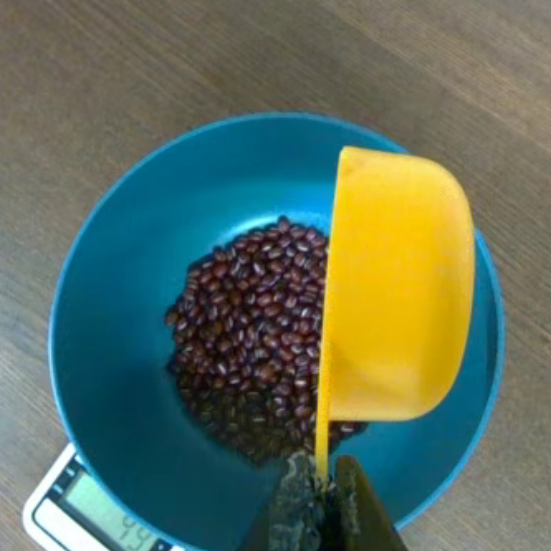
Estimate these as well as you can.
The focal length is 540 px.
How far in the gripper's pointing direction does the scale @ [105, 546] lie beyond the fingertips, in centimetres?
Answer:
That'd be 11.3 cm.
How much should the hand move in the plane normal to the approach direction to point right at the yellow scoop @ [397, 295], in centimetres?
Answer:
Shift 1.3 cm right and 2.7 cm up.
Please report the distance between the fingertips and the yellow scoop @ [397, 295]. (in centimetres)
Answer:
approx 3.6 cm
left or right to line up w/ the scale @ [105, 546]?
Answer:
Going by the photo, left.
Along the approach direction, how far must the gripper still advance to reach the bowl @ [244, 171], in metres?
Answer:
About 0.168 m, forward only.
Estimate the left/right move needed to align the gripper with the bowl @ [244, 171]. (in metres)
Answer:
From here, 0.039 m left.
